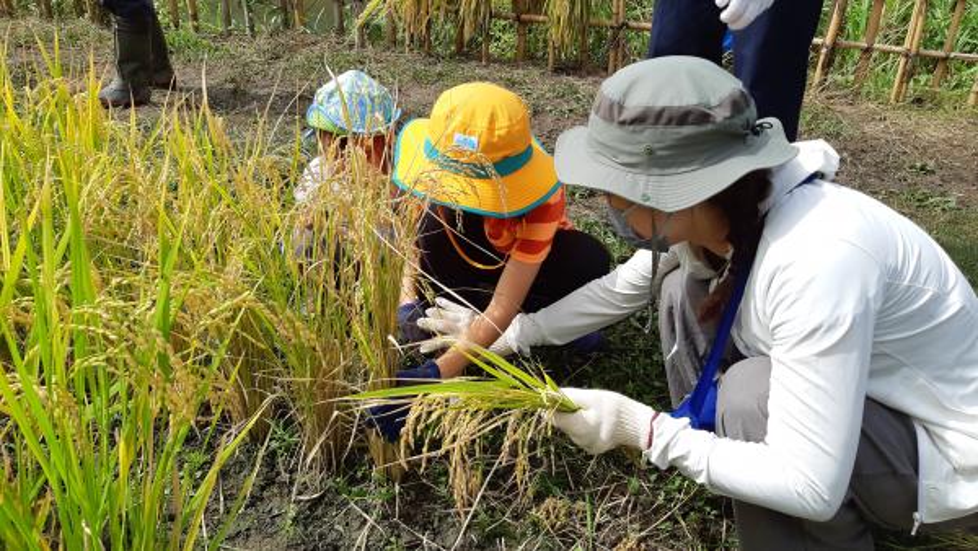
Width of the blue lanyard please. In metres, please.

0.02 m

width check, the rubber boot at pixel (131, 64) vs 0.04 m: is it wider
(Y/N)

Y

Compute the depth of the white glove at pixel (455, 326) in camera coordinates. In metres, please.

2.42 m

